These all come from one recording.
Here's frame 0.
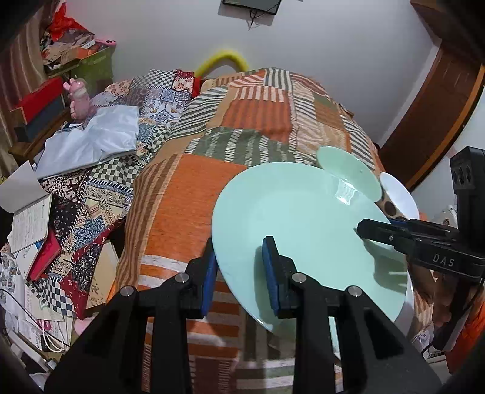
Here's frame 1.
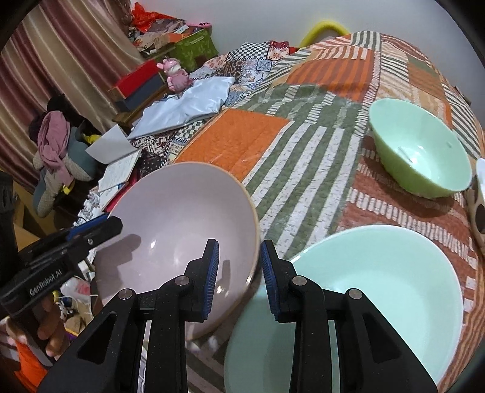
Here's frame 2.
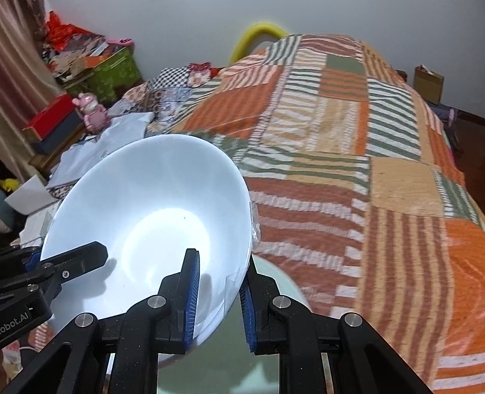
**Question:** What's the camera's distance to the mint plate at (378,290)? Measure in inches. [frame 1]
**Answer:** Around 3.7 inches.

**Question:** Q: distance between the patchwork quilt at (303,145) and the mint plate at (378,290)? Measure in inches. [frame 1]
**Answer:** It comes to 6.8 inches.

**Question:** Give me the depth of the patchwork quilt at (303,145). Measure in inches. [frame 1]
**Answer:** The camera is 8.0 inches from the patchwork quilt at (303,145).

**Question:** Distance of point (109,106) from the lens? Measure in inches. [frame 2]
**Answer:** Approximately 49.6 inches.

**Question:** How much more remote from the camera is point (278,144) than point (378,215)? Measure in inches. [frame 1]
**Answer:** 3.4 inches more distance.

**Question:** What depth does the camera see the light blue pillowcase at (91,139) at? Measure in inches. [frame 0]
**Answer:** Roughly 16.4 inches.

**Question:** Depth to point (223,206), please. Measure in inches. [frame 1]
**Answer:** It's about 5.9 inches away.

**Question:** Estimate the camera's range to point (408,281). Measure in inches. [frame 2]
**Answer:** 7.6 inches from the camera.

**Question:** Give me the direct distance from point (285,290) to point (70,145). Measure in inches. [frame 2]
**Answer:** About 44.9 inches apart.

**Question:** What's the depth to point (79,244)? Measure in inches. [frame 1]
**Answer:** Close to 4.1 inches.

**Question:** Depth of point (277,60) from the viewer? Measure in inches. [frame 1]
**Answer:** Around 26.8 inches.

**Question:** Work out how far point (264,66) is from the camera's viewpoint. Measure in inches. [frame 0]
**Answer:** Its depth is about 49.6 inches.

